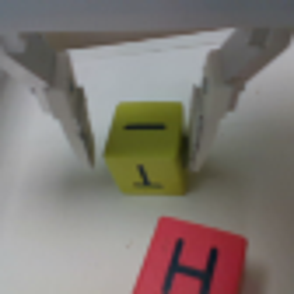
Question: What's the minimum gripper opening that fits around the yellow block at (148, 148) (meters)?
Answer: Best guess: 0.037 m.

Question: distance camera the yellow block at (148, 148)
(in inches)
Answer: Roughly 7.2 in from the viewpoint.

